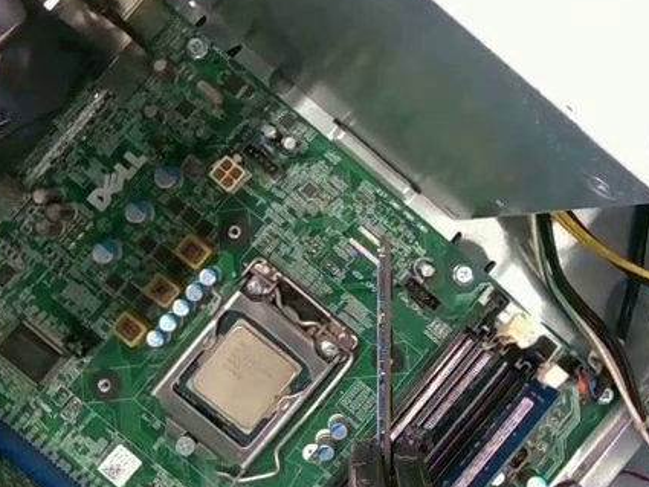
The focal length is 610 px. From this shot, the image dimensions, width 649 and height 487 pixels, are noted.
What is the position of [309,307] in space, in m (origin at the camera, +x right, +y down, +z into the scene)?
(-0.006, 0.024, 0.229)

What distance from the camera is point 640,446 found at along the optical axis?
24.3cm

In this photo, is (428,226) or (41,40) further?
(428,226)

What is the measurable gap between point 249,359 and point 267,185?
65 millimetres

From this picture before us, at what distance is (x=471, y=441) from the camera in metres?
0.220

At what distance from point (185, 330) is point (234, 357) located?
21 millimetres

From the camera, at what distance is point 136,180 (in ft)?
0.755

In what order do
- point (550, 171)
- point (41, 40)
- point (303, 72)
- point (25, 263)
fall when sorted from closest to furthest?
point (550, 171)
point (41, 40)
point (303, 72)
point (25, 263)

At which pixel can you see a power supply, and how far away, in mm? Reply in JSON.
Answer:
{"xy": [519, 8], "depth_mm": 88}

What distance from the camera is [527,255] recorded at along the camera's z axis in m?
0.240

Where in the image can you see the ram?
(382,344)

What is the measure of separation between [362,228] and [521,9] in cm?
14.6

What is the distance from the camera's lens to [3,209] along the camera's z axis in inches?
8.97

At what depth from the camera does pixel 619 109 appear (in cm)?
8.8

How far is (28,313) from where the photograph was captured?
0.230m

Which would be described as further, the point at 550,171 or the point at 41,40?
the point at 41,40

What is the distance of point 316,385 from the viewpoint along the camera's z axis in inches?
8.92

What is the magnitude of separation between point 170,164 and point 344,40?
0.111 meters

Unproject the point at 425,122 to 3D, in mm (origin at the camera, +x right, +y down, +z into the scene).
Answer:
(25, -30, 150)
